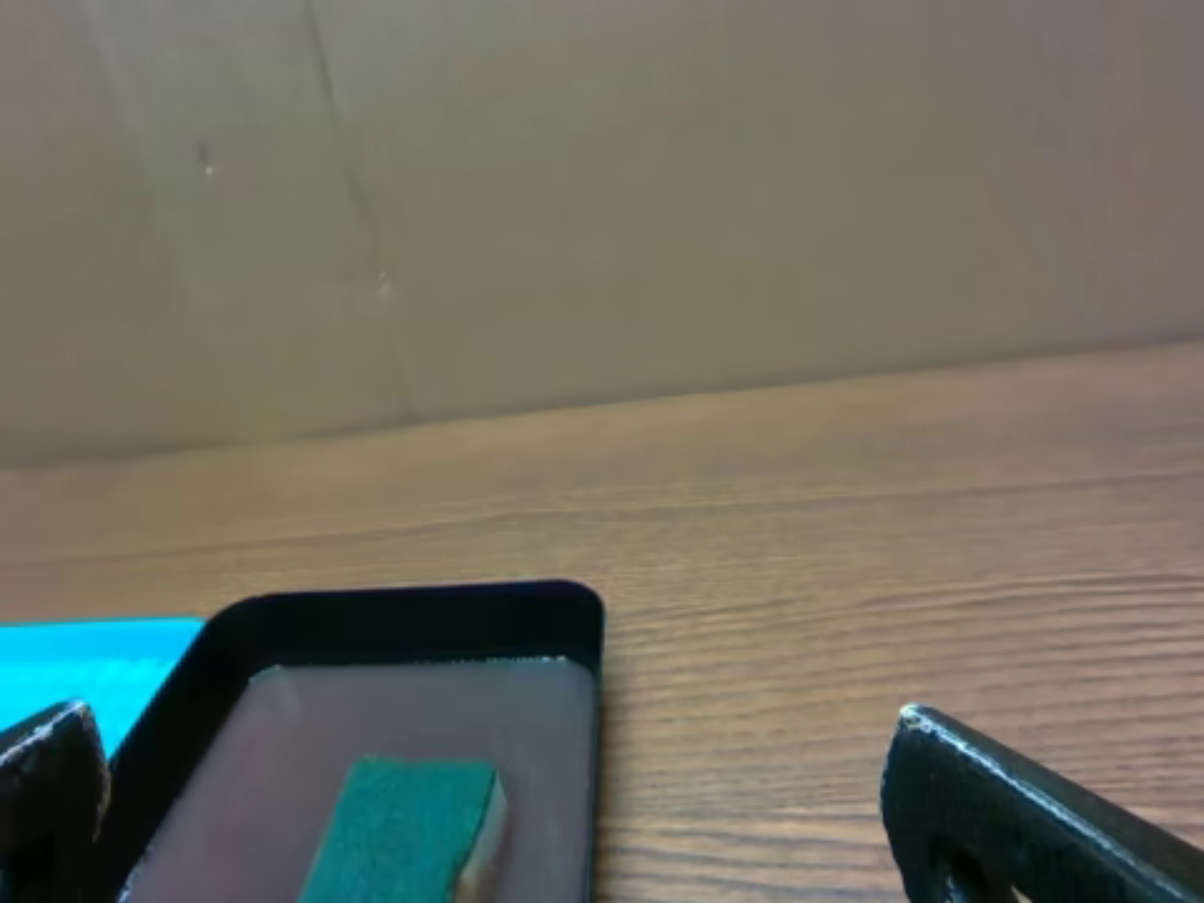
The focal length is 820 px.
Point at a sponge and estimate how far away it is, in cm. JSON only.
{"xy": [422, 811], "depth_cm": 27.5}
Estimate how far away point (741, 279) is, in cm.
57.1
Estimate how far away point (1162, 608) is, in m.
0.338
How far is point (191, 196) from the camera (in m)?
0.586
